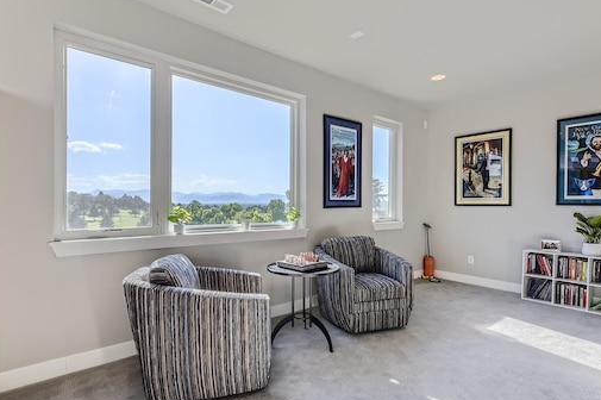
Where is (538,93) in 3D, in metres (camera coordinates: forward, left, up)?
(4.35, -3.02, 1.35)

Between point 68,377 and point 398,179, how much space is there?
14.3 ft

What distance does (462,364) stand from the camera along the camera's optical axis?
7.90ft

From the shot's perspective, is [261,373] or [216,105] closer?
[261,373]

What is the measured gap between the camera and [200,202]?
300 cm

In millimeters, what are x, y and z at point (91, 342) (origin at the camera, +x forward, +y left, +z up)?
(2313, 1496, -1015)

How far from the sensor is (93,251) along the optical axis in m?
2.27

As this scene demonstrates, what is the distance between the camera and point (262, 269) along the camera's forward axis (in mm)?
3326

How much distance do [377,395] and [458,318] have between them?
1806mm

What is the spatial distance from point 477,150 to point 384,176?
1.38m

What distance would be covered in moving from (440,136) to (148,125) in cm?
430

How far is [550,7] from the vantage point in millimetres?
2646

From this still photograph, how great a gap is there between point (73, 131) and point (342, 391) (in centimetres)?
253

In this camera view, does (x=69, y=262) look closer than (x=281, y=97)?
Yes

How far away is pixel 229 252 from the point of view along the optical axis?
3.08 meters

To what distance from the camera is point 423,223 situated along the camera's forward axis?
17.4 feet

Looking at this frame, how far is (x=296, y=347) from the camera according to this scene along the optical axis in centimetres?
267

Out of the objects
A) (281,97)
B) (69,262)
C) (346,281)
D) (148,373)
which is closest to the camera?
(148,373)

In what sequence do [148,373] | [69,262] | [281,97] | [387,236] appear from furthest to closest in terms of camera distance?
1. [387,236]
2. [281,97]
3. [69,262]
4. [148,373]

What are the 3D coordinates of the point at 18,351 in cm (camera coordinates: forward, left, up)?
(205, 179, -96)

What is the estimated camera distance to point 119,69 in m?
2.58

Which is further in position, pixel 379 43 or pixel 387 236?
pixel 387 236

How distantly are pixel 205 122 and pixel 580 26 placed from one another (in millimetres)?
3338
